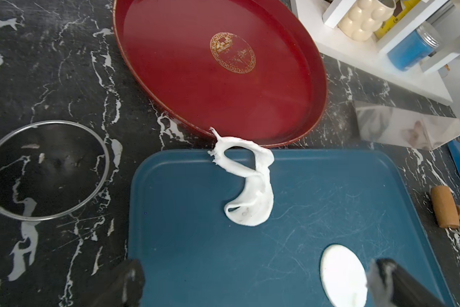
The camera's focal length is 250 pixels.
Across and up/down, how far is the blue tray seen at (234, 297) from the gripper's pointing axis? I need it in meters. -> To center the blue tray seen at (234, 297) on the tool axis, the gripper moves 0.023 m to the left and 0.133 m down.
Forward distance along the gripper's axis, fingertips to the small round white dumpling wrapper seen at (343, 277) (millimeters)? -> About 112 mm along the axis.
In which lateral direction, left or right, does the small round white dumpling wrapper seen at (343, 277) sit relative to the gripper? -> Confirmed: right.
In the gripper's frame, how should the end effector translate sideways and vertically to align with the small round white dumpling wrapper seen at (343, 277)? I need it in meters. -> Move 0.093 m to the right and 0.169 m down.
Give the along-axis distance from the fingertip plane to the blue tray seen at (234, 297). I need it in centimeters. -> 7.1 cm forward.
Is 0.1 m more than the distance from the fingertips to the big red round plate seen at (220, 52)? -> No
